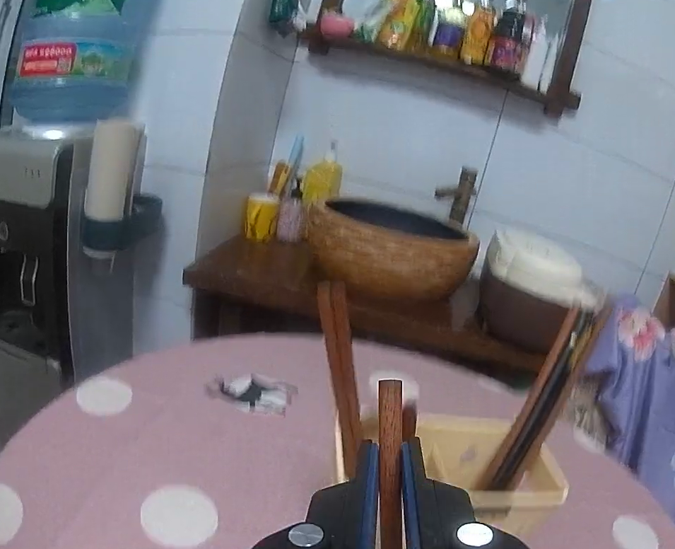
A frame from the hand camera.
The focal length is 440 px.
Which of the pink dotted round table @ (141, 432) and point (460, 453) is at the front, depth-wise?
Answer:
point (460, 453)
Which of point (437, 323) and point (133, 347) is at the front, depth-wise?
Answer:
point (437, 323)
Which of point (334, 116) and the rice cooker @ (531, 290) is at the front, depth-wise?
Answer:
the rice cooker @ (531, 290)
